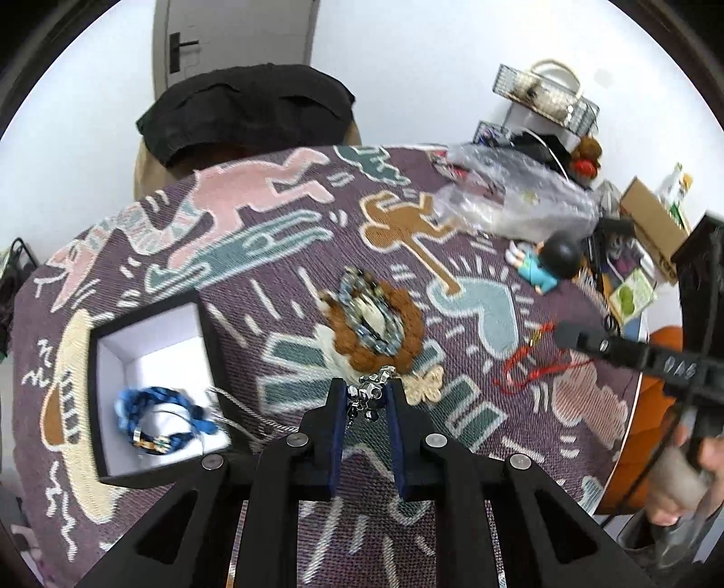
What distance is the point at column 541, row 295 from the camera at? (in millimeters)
approximately 317 mm
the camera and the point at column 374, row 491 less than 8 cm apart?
no
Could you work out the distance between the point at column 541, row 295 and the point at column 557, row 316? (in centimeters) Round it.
approximately 4 cm
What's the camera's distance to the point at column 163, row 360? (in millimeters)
approximately 190 mm
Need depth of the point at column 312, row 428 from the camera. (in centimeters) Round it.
approximately 9 cm
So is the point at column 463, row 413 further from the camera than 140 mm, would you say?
yes
